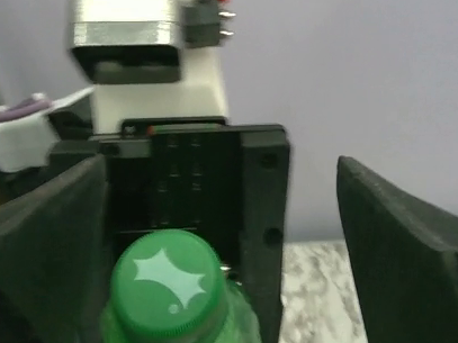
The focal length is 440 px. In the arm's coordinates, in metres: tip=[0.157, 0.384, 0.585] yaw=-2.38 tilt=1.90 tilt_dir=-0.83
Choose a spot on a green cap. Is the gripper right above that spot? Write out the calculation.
Green cap: pixel (168, 289)
Spot straight below the gripper: (234, 286)
Offset right in the image ≈ -0.013 m
Offset up in the image ≈ -0.047 m
Image right, in the arm's axes = (cos(yaw), sin(yaw)) = (cos(-2.38), sin(-2.38)) = (-0.724, -0.690)
Image up, in the arm's axes = (-sin(yaw), cos(yaw)) = (0.690, -0.724)
Move = offset right × image right + offset up × image up = -0.013 × (-0.724, -0.690) + (-0.047) × (0.690, -0.724) = (-0.023, 0.043) m
Target = tip + move = (0.157, 0.384) + (-0.023, 0.043) = (0.134, 0.427) m
Length of the move = √((-0.023)² + 0.043²) = 0.049 m
Lined up (within 0.02 m)? 0.049 ≥ 0.02, so no
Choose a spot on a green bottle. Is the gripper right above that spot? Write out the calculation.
Green bottle: pixel (176, 319)
Spot straight below the gripper: (234, 286)
Offset right in the image ≈ -0.011 m
Offset up in the image ≈ -0.053 m
Image right, in the arm's axes = (cos(yaw), sin(yaw)) = (cos(-2.38), sin(-2.38)) = (-0.724, -0.690)
Image up, in the arm's axes = (-sin(yaw), cos(yaw)) = (0.690, -0.724)
Move = offset right × image right + offset up × image up = -0.011 × (-0.724, -0.690) + (-0.053) × (0.690, -0.724) = (-0.029, 0.046) m
Target = tip + move = (0.157, 0.384) + (-0.029, 0.046) = (0.128, 0.430) m
Length of the move = √((-0.029)² + 0.046²) = 0.054 m
Lined up (within 0.02 m)? 0.054 ≥ 0.02, so no
